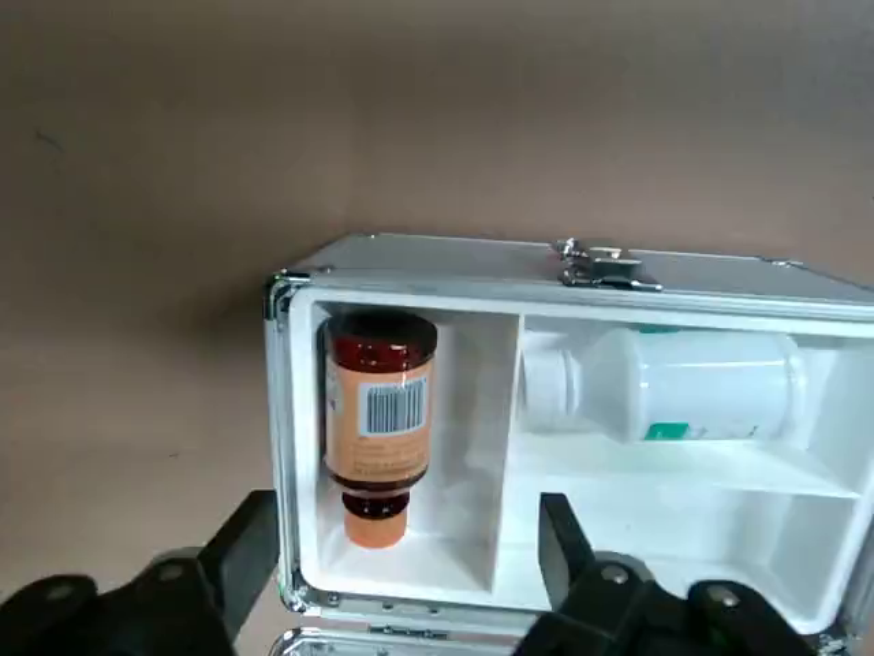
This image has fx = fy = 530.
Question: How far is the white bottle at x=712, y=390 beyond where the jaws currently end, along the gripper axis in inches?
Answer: Around 1.6 in.

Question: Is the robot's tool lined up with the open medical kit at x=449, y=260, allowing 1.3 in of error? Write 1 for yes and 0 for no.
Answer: 0

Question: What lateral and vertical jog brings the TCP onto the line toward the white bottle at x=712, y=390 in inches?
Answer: Right 4.2 in, then up 1.0 in.

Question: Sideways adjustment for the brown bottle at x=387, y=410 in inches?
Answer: Left 0.5 in.

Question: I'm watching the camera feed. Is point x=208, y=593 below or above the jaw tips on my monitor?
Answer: Below.

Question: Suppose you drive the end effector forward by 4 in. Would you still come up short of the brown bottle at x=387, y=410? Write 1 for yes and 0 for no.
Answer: 0

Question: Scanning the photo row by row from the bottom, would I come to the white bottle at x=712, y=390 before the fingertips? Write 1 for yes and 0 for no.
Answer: 0.

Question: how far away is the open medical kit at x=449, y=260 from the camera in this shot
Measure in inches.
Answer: Around 9.0 in.

